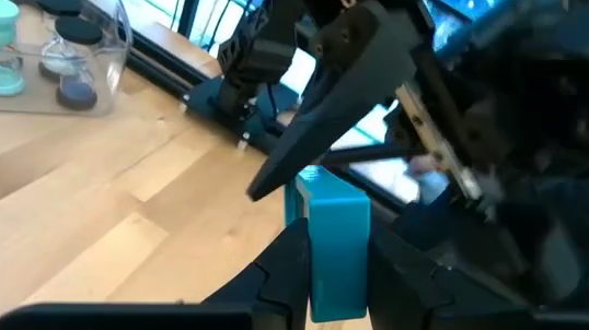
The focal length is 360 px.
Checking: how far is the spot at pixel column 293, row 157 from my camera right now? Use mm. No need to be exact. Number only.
144
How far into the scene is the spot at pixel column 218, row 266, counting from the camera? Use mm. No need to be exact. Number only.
382
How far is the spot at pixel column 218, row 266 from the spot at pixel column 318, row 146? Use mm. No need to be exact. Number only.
283
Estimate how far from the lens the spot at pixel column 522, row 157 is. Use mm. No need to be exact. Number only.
151
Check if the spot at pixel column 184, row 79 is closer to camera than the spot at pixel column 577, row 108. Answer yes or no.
No
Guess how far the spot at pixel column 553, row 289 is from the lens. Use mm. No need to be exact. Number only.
154
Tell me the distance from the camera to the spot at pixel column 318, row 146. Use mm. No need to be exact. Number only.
142
